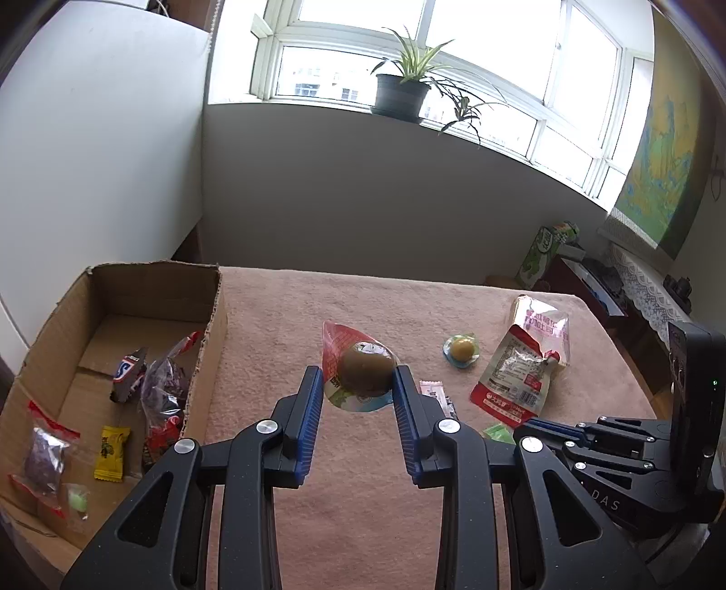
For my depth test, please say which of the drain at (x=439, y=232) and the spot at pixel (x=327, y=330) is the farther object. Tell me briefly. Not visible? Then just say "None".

None

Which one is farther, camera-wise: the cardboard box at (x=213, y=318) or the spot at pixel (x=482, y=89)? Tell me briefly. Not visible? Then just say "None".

The spot at pixel (x=482, y=89).

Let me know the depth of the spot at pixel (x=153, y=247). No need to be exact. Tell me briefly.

I'd estimate 432 mm.

